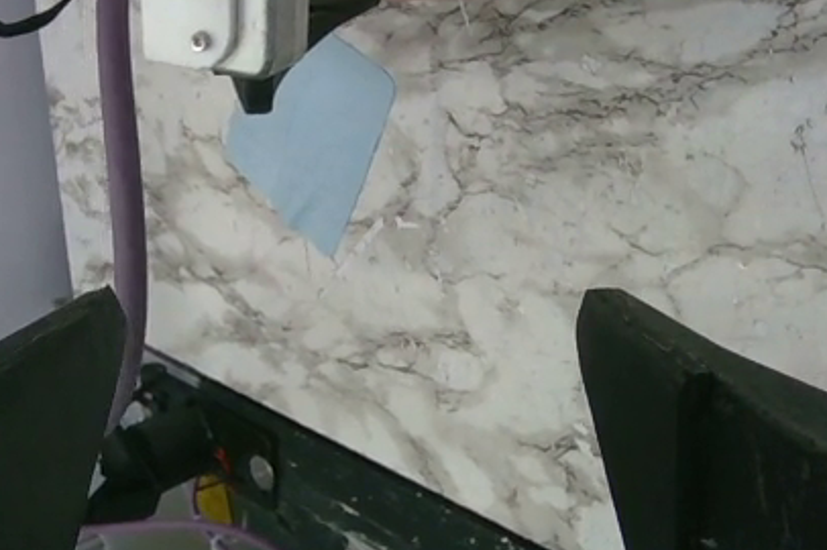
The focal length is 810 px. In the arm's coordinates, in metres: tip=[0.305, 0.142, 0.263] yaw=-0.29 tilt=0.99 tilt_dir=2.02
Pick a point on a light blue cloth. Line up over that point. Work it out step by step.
Light blue cloth: at (306, 155)
Going straight down, the gripper lands at: (800, 151)
Gap right in the picture ≈ -0.307 m
Gap up in the picture ≈ -0.035 m
Picture right, in the arm's axes = (cos(yaw), sin(yaw)) = (cos(-0.29), sin(-0.29)) = (0.958, -0.286)
Picture up, in the arm's axes = (-sin(yaw), cos(yaw)) = (0.286, 0.958)
Move = gap right * picture right + gap up * picture up = -0.307 * (0.958, -0.286) + (-0.035) * (0.286, 0.958) = (-0.304, 0.054) m
New position = tip + move = (0.305, 0.142) + (-0.304, 0.054) = (0.001, 0.196) m
Length of the move = sqrt((-0.304)^2 + 0.054^2) = 0.309 m
Lined up already (within 0.02 m)? 0.309 >= 0.02, so no
